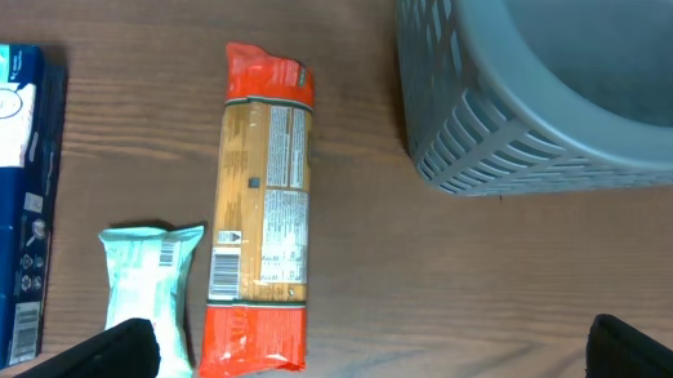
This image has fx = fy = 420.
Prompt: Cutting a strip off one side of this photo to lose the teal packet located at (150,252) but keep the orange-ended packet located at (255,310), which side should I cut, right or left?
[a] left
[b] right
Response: a

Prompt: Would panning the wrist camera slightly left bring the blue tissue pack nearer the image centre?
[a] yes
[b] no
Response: a

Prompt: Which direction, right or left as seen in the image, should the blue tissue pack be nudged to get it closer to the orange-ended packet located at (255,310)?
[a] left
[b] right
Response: b

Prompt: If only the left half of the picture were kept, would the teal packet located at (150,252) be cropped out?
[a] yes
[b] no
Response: b

